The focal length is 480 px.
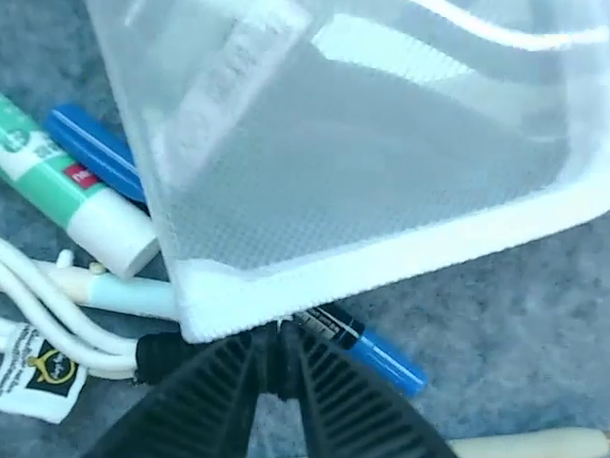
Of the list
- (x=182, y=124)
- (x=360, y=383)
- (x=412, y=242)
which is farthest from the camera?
(x=182, y=124)

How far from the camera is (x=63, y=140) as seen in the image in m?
0.148

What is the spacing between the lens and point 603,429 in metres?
0.145

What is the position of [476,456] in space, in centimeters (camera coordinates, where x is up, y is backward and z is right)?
(-6.9, -14.5, 5.2)

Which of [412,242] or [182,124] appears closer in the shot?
[412,242]

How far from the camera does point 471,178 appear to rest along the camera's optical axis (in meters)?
0.140

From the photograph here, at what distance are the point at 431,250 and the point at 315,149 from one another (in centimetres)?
4.6

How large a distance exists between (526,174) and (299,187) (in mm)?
66

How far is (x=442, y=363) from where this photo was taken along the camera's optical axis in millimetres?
149

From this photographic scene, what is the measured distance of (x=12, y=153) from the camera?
5.72 inches

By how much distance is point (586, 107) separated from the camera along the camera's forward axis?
13.3 cm

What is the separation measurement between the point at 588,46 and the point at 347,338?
0.347 feet

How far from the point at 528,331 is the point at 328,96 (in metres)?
0.092

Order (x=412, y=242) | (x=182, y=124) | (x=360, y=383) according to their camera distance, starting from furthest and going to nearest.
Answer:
(x=182, y=124)
(x=412, y=242)
(x=360, y=383)

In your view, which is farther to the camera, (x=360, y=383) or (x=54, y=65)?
(x=54, y=65)

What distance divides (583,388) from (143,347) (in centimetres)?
13.5

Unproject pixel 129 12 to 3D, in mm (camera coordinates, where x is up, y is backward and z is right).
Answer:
(63, -143, -51)

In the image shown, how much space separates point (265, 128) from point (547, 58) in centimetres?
8.1

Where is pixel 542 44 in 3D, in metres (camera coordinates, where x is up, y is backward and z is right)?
(0.051, -0.133, 0.065)

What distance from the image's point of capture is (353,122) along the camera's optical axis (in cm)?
14.1

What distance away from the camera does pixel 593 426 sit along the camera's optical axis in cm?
14.5

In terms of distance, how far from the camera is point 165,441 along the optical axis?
3.28 inches
